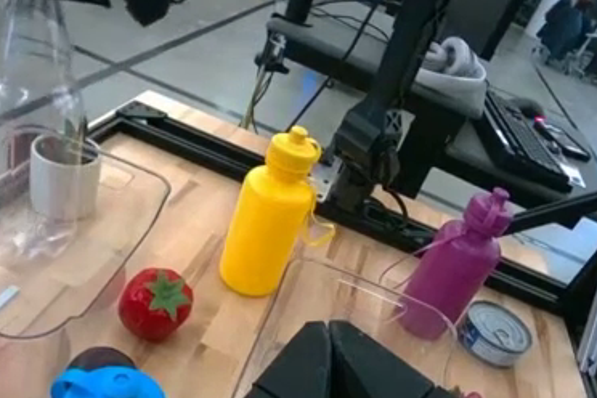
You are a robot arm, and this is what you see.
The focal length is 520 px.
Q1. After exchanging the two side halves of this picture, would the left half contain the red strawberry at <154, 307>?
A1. No

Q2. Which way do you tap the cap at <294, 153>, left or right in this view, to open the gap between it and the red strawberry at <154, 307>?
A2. Right

